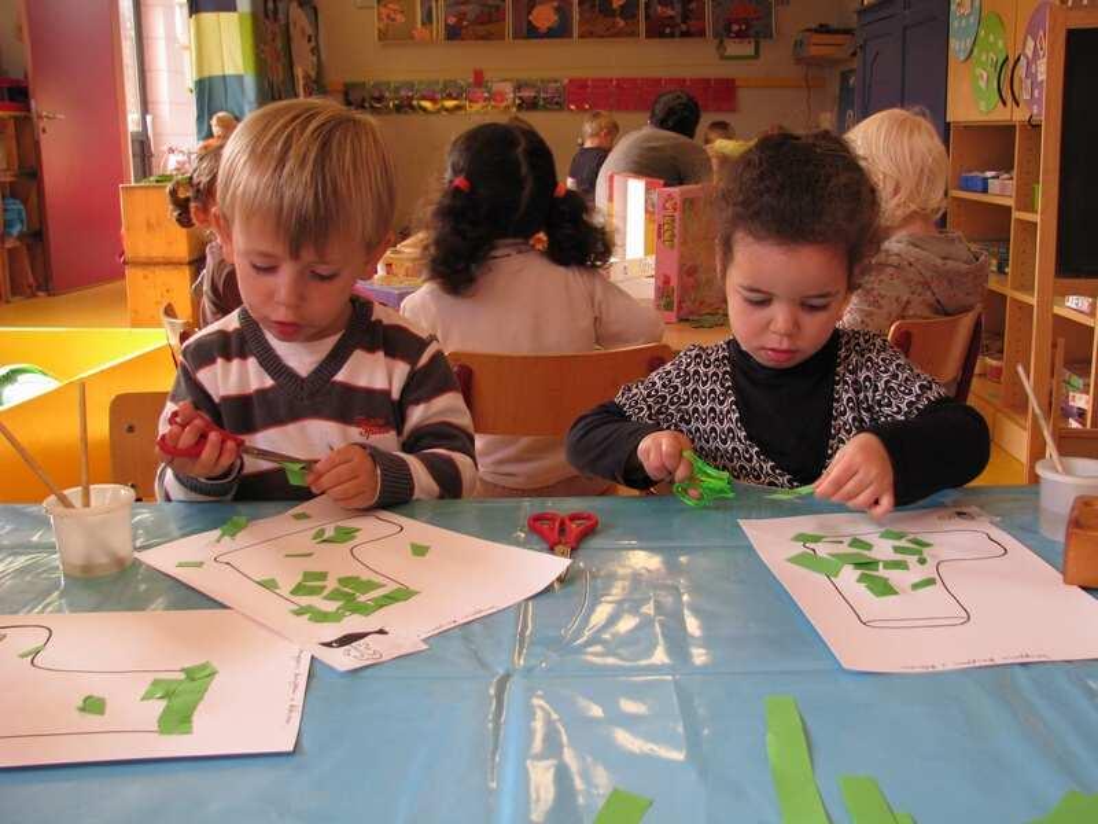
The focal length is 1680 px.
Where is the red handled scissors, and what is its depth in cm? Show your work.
Location: (224, 437)
Edges: (157, 438), (316, 462)
Apparent size = sqrt((316 - 157)^2 + (462 - 438)^2) = 161 px
Physical size ≈ 12.5 cm
Depth = focal length * physical size / apparent size = 1680 * 12.5 / 161 = 130.4 cm
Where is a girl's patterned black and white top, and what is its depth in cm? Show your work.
Location: (820, 412)
Edges: (585, 416), (984, 425)
Apparent size = sqrt((984 - 585)^2 + (425 - 416)^2) = 399 px
Physical size ≈ 35.5 cm
Depth = focal length * physical size / apparent size = 1680 * 35.5 / 399 = 149.5 cm
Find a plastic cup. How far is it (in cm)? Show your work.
Location: (94, 530)
Edges: (83, 577), (104, 484)
Apparent size = sqrt((104 - 83)^2 + (577 - 484)^2) = 95 px
Physical size ≈ 6.9 cm
Depth = focal length * physical size / apparent size = 1680 * 6.9 / 95 = 122.0 cm
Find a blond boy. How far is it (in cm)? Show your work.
Location: (312, 333)
Edges: (293, 102), (331, 497)
Apparent size = sqrt((331 - 293)^2 + (497 - 102)^2) = 397 px
Physical size ≈ 33.6 cm
Depth = focal length * physical size / apparent size = 1680 * 33.6 / 397 = 142.2 cm
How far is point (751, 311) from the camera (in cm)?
141.4
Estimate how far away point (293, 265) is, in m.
1.370
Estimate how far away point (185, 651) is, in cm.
108.7
